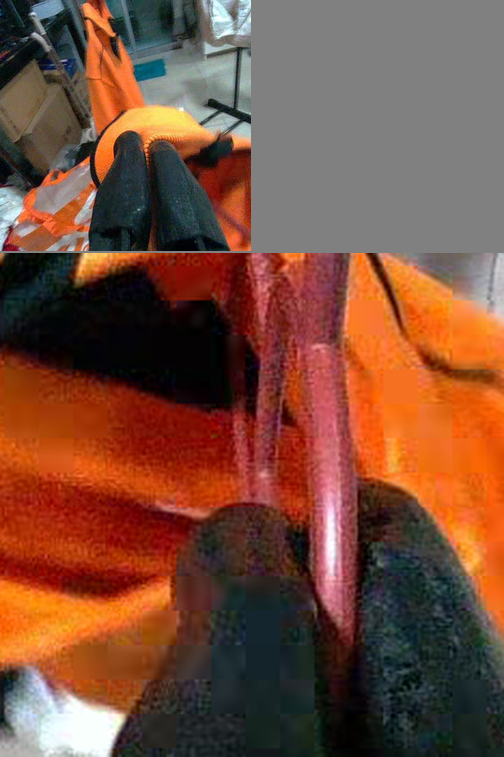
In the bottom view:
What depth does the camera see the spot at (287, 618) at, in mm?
Approx. 69 millimetres

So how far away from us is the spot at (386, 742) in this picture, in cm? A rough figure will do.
Approx. 6 centimetres

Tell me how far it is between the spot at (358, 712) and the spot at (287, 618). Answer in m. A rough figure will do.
Approx. 0.01 metres

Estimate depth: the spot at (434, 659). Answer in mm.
Approx. 65 millimetres

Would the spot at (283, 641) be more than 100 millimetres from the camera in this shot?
No

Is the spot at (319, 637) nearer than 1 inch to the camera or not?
No

